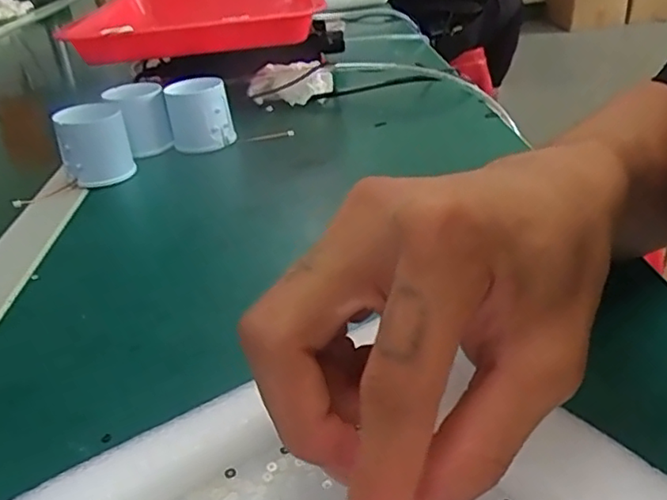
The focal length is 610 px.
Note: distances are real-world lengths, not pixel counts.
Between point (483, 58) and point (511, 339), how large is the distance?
6.054 feet

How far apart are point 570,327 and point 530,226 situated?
0.030 m

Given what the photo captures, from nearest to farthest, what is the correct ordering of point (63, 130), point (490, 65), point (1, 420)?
point (1, 420) < point (63, 130) < point (490, 65)

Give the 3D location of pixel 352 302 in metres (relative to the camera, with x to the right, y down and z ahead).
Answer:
(0.005, 0.014, 0.160)

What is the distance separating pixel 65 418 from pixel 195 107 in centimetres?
31.1

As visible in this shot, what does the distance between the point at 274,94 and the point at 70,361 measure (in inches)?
15.22

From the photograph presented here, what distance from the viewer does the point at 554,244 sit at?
15.8 centimetres

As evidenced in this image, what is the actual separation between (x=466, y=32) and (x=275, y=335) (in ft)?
5.809

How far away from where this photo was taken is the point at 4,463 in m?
0.243

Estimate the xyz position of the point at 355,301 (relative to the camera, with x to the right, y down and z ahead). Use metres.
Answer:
(0.006, 0.013, 0.160)

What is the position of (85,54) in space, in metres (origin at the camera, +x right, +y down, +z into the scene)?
(-0.230, -0.182, 0.567)

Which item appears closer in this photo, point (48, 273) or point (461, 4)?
point (48, 273)

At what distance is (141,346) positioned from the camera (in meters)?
0.302

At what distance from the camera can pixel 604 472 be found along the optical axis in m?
0.176

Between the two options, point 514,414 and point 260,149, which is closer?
point 514,414

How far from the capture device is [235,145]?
1.733ft

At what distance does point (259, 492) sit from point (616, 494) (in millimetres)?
108

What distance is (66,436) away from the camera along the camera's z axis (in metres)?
0.251

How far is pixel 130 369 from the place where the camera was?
28.7 centimetres

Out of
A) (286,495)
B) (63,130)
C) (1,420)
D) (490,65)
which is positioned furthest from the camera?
(490,65)

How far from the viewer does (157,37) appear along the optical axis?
1.803 ft

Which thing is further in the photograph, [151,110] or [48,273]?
[151,110]

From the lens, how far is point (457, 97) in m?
0.620
